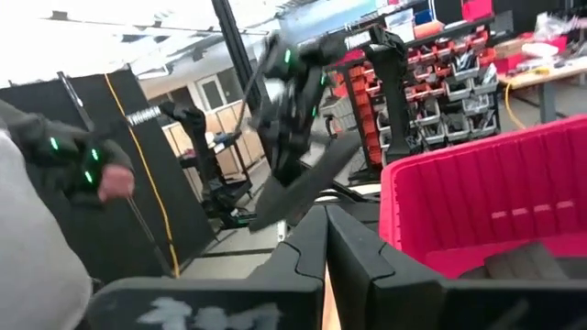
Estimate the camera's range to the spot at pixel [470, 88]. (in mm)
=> About 2010 mm
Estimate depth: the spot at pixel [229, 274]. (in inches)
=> About 89.9 in
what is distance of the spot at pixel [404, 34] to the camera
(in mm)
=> About 2106 mm
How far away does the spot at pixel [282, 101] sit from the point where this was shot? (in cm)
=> About 48.4 cm
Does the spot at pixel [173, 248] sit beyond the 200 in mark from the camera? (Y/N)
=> N
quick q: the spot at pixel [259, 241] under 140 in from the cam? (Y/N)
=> Y
